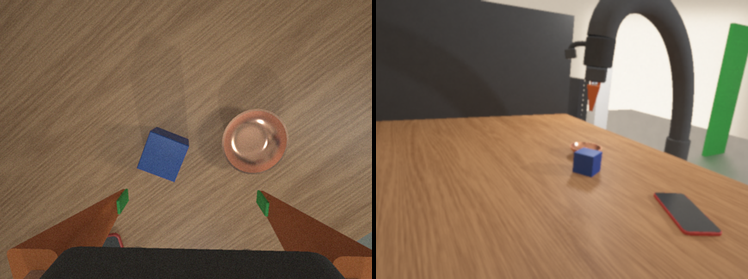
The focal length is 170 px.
**What's farther from the viewpoint: the bowl located at column 255, row 141 or the cube located at column 163, row 153?**
The bowl

**Does the spot at pixel column 281, row 75 fall at a range of less than 20 centimeters from the camera?**
No

**the camera and the spot at pixel column 239, row 237 less than 10 centimeters apart?**
No

**The bowl located at column 255, row 141 to the cube located at column 163, row 153, how far?**
15.5 centimeters

**Can you measure the spot at pixel column 281, row 75 to the spot at pixel column 305, row 56?**
4.6 centimeters

**Depth reading at the spot at pixel column 6, row 86?**
27.3 centimeters

**What is the distance between the camera and the spot at pixel column 200, row 103?**
27.9 centimeters

**What depth would a depth sensor at the camera report for the spot at pixel column 42, row 139?**
28.8 centimeters

